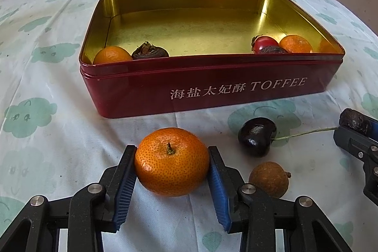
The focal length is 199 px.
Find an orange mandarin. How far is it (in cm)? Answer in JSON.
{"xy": [171, 165], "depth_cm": 9.4}
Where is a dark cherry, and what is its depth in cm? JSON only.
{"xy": [257, 137], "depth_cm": 11.6}
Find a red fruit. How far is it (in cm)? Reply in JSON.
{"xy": [263, 44], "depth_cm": 17.5}
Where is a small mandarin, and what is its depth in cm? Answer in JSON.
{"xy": [112, 55], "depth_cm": 14.7}
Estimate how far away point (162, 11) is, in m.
0.260
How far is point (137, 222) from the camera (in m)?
0.099
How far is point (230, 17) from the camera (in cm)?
25.5
